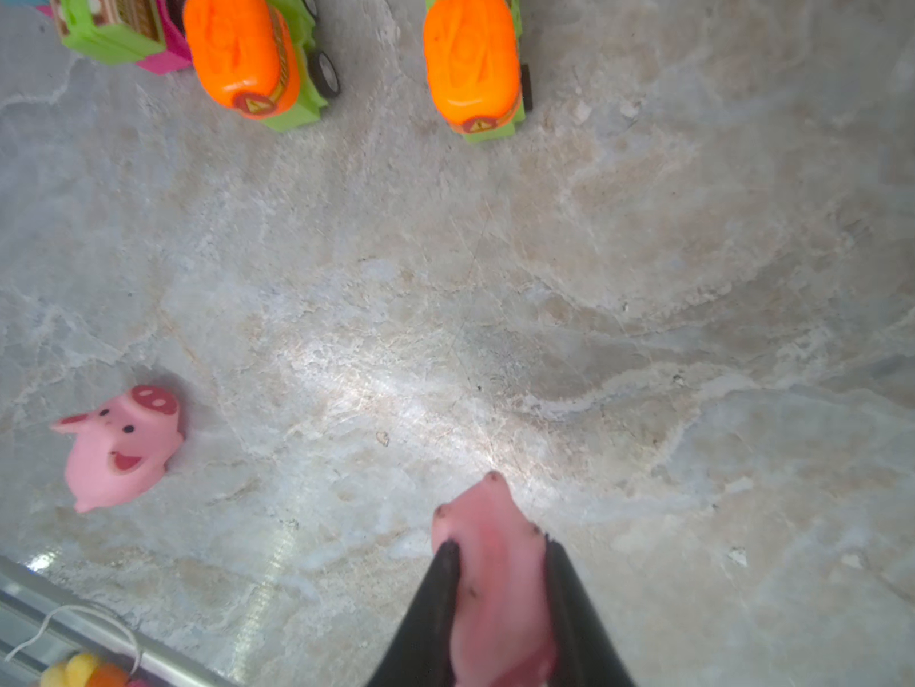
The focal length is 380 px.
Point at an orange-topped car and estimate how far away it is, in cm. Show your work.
Pixel: (478, 79)
Opposite edges: (427, 74), (518, 61)
Apparent size = √((518 - 427)² + (74 - 61)²) = 92 px
Real size ≈ 2.5 cm
Depth = focal length × real size / apparent size = 380 × 2.5 / 92 = 10.3 cm
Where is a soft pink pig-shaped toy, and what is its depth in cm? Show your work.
Pixel: (127, 435)
Opposite edges: (109, 400), (139, 495)
Apparent size = √((139 - 109)² + (495 - 400)²) = 100 px
Real size ≈ 3.9 cm
Depth = focal length × real size / apparent size = 380 × 3.9 / 100 = 14.8 cm
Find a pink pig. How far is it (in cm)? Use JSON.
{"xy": [501, 635], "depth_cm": 7.5}
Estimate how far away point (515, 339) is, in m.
0.15
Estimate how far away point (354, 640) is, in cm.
18.3
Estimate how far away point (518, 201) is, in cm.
14.2
